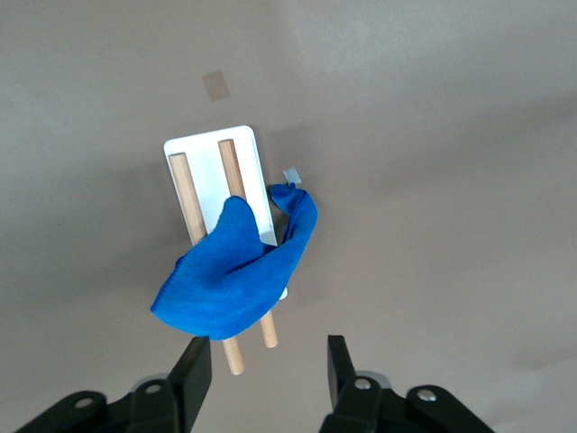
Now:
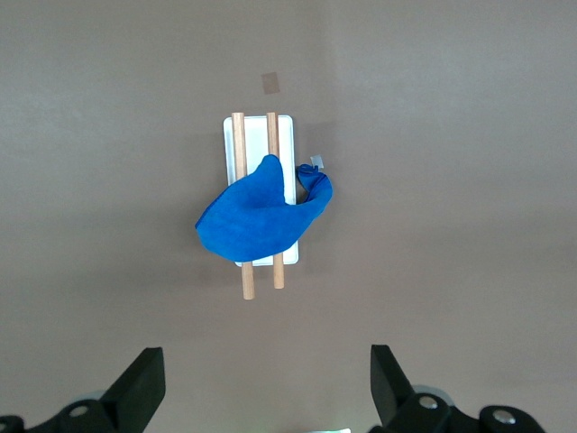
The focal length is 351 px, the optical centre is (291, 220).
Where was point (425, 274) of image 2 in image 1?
[433, 279]
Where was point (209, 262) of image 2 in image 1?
hidden
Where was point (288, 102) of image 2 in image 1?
[244, 107]
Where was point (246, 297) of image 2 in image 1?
[235, 372]
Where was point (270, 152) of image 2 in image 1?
[231, 192]
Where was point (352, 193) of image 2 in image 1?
[341, 206]
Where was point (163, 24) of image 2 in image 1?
[48, 24]
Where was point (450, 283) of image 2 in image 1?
[461, 283]
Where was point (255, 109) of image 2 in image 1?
[202, 123]
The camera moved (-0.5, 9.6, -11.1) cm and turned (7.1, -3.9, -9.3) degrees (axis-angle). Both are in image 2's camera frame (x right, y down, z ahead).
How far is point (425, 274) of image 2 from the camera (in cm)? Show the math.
In image 1: (433, 279)
Lens distortion: small
With the camera's turn undone = (433, 279) rotated by (-7.1, 3.9, 9.3) degrees = (451, 353)
Parallax in y = 353 - 274 = 79 px
Pixels from centre = 353 - 220 = 133 px
Depth = (focal length · move down - pixels from centre · move ahead) / parallax = (351 · 9.6 - 133 · (-11.1)) / 79 = (3369.6 - (-1476.3)) / 79 = 4845.9 / 79 = 61.3 cm
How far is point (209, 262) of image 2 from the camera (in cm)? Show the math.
In image 1: hidden, so can't triangulate
Depth ≈ 58.5 cm
